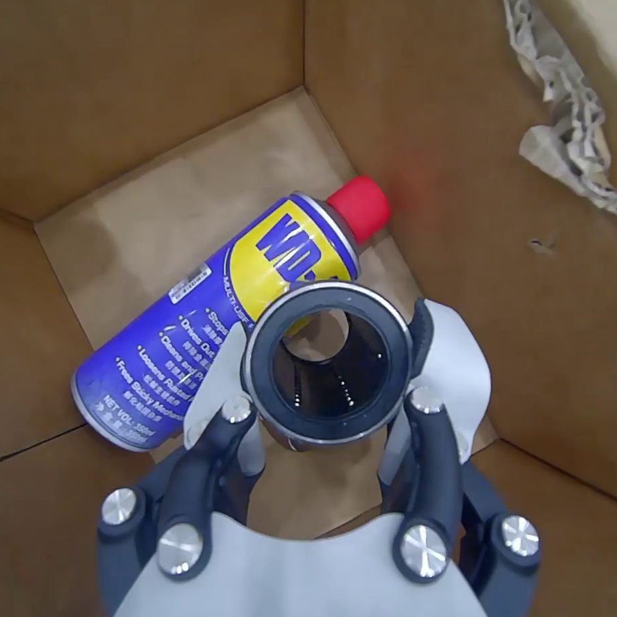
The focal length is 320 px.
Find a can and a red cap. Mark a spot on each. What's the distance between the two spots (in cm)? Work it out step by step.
Can: at (213, 313), depth ~ 15.6 cm
Red cap: at (359, 206), depth ~ 18.1 cm
Gap across the image ~ 9.6 cm
Depth gap = 18.1 - 15.6 = 2.5 cm
Distance = sqrt(gap across the image**2 + depth gap**2) = sqrt(9.6**2 + 2.5**2) = 9.9 cm
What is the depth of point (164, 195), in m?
0.221
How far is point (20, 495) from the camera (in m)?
0.123
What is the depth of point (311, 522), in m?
0.218
